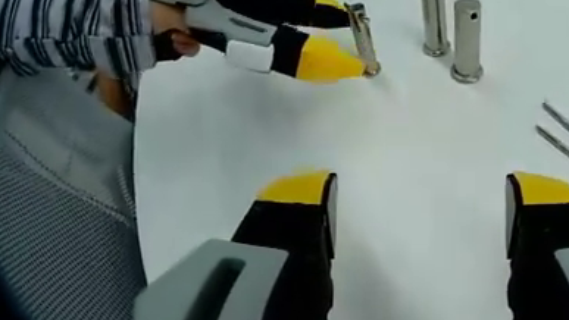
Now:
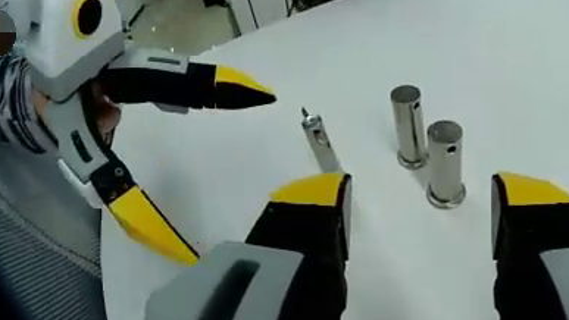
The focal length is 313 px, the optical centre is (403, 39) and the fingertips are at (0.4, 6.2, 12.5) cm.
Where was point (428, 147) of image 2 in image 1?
[451, 31]
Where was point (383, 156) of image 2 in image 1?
[409, 50]
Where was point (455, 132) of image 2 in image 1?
[475, 6]
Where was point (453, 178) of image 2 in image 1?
[474, 53]
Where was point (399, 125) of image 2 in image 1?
[426, 21]
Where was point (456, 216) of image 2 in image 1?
[477, 90]
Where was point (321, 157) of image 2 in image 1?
[359, 42]
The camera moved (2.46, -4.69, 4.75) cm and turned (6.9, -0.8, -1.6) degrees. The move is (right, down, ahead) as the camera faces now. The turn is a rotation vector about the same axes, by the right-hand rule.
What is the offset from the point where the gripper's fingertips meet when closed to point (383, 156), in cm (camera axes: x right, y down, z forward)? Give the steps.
Same point in image 1: (409, 50)
Lens distortion: too large to triangulate
Estimated depth: about 23.1 cm
Right of the camera: about -1.6 cm
Down from the camera: about 9.1 cm
Offset = (right, down, depth) - fingertips = (-1.6, 9.1, 23.1) - (0.4, 6.2, 12.5) = (-2.0, 2.9, 10.6) cm
Would the fingertips close on that exact spot? no
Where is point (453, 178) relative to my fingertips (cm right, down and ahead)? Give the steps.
Same point in image 1: (474, 53)
Lens distortion: too large to triangulate
Estimated depth: about 17.2 cm
Right of the camera: about 3.0 cm
Down from the camera: about 8.3 cm
Offset = (right, down, depth) - fingertips = (3.0, 8.3, 17.2) - (0.4, 6.2, 12.5) = (2.6, 2.1, 4.7) cm
Would the fingertips close on that exact spot? no
